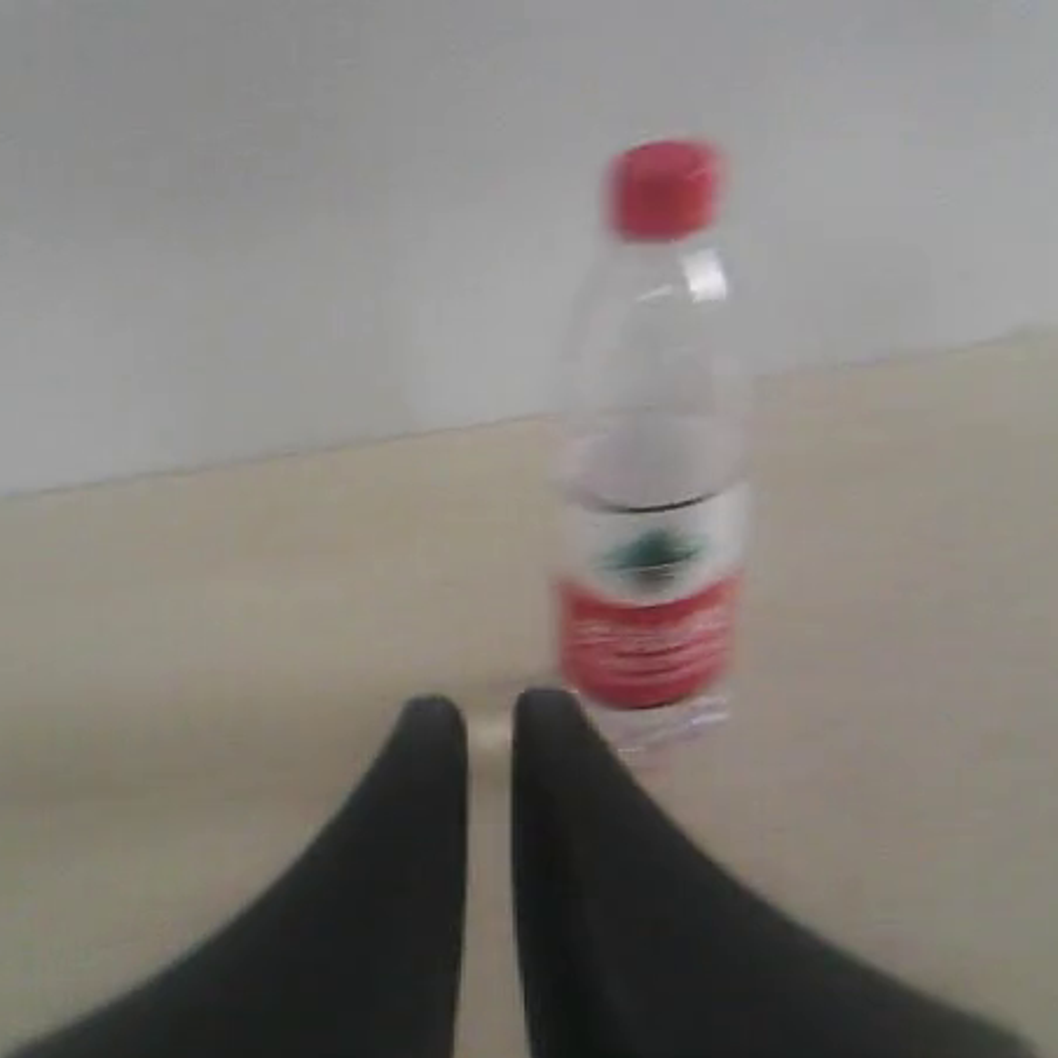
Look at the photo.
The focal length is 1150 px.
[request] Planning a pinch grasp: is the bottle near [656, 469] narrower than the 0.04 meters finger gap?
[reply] no
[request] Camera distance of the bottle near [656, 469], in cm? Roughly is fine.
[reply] Maybe 37 centimeters.
